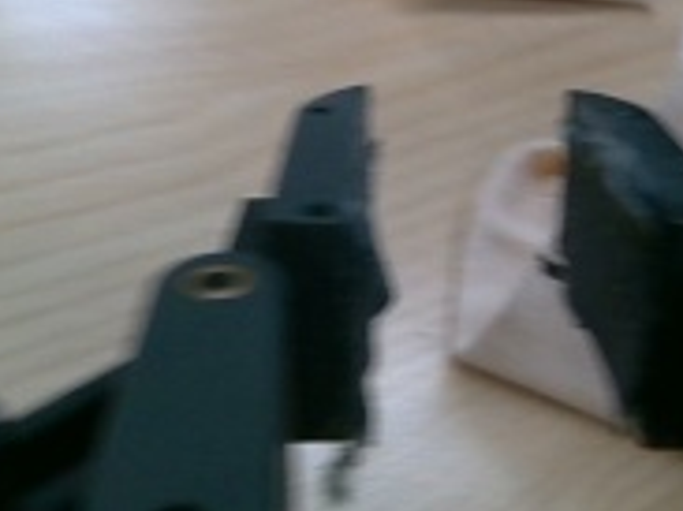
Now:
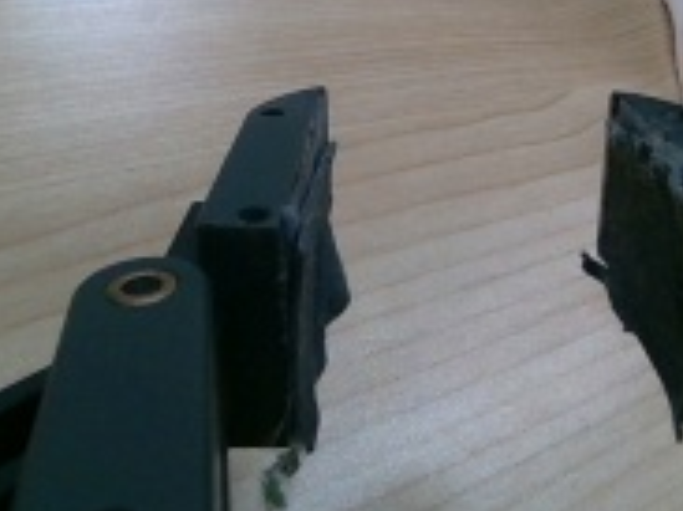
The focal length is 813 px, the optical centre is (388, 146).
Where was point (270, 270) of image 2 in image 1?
on the gripper
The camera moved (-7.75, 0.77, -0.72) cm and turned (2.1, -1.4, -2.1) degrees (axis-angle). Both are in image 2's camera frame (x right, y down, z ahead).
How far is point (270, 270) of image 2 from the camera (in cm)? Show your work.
Match in image 1: it moves with the camera, so can't triangulate
Estimated depth ≈ 7.5 cm
